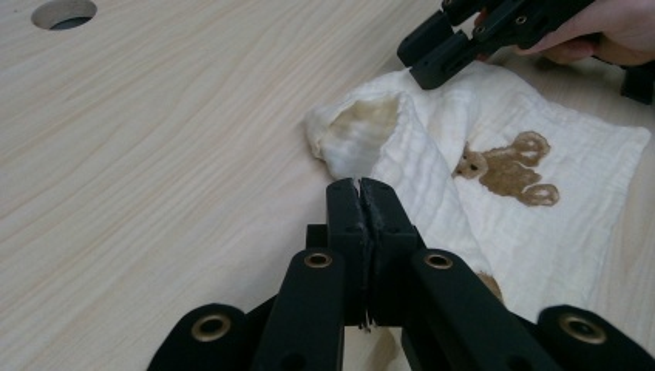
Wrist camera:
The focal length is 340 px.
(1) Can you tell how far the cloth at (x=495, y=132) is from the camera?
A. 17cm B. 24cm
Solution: B
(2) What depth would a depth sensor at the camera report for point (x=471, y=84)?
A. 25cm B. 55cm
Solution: A
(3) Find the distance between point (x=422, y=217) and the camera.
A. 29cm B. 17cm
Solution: B
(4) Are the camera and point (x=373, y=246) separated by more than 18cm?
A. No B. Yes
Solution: A
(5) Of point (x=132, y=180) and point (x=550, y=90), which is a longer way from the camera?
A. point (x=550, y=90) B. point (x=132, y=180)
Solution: A
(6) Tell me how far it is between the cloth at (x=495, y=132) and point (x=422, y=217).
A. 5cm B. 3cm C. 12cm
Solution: C
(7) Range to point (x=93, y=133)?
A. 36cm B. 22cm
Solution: B
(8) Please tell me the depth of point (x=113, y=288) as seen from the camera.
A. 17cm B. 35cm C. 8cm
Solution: A
